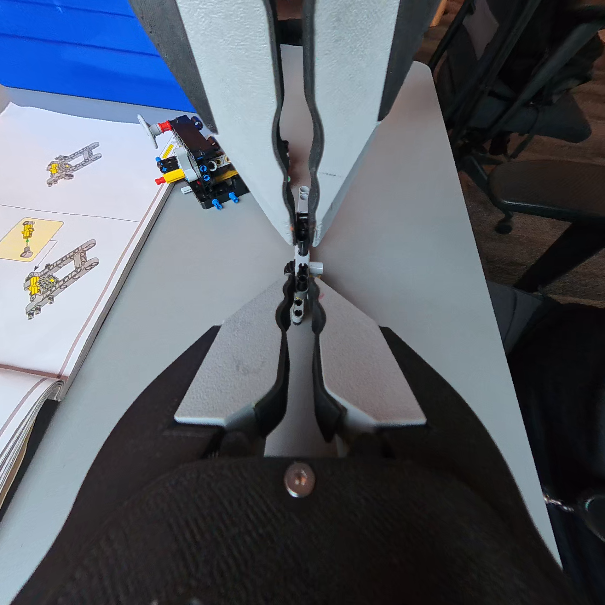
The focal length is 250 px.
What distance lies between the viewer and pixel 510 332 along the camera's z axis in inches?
11.89

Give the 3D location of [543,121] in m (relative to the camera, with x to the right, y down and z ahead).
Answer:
(0.750, -0.564, 0.791)

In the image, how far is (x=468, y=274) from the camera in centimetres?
21.0

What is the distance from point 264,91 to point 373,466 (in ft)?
0.371

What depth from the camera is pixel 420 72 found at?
37.7 centimetres

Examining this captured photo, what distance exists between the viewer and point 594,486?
0.169m

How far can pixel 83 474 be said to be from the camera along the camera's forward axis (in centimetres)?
13.3

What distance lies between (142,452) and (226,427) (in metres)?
0.019

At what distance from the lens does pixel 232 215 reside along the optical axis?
22.5 centimetres

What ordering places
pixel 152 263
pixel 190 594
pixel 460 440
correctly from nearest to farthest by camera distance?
pixel 190 594, pixel 460 440, pixel 152 263

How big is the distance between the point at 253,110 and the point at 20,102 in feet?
1.285

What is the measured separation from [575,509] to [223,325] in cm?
26.7

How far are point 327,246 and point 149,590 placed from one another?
203 mm

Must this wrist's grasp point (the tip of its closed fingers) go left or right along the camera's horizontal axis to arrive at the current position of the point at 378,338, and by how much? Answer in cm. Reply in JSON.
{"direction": "right", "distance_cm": 2.7}

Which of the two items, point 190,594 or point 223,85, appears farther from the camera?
point 223,85

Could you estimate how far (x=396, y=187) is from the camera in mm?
255

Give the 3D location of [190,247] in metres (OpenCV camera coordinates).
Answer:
(-0.091, -0.044, 0.206)

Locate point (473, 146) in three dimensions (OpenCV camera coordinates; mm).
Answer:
(634, -582, 943)

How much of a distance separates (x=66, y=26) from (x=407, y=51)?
34.7 cm

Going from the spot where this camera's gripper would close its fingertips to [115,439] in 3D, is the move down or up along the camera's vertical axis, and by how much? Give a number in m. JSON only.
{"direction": "down", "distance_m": 0.047}

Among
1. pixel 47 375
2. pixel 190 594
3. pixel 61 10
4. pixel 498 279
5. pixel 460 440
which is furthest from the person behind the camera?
pixel 498 279

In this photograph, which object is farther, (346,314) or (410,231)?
(410,231)

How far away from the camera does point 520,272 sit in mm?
1071

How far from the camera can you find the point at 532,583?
39 mm

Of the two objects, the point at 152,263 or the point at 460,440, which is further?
the point at 152,263

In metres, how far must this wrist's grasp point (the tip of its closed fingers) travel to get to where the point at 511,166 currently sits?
0.338

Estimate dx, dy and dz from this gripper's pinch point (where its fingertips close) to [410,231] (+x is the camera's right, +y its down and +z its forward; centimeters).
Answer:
(9.7, -4.9, 7.6)
